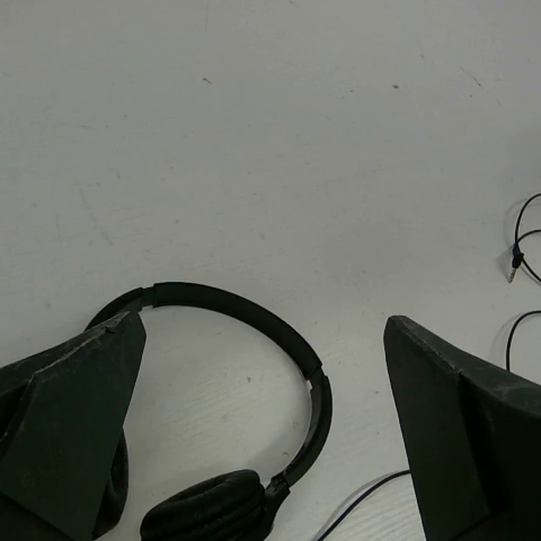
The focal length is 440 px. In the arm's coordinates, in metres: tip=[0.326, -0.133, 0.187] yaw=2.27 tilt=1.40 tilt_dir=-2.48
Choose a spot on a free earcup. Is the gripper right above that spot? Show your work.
Free earcup: at (222, 507)
Going straight down, the gripper lands at: (218, 422)
Gap right in the picture ≈ 0.002 m
Gap up in the picture ≈ -0.052 m
Picture right, in the arm's axes = (cos(yaw), sin(yaw)) = (cos(2.27), sin(2.27)) = (-0.644, 0.765)
Picture up, in the arm's axes = (-sin(yaw), cos(yaw)) = (-0.765, -0.644)
Move = gap right × picture right + gap up × picture up = 0.002 × (-0.644, 0.765) + (-0.052) × (-0.765, -0.644) = (0.038, 0.035) m
Target = tip + move = (0.326, -0.133) + (0.038, 0.035) = (0.364, -0.098) m
Length of the move = √(0.038² + 0.035²) = 0.052 m
Lined up (within 0.02 m)? 0.052 ≥ 0.02, so no
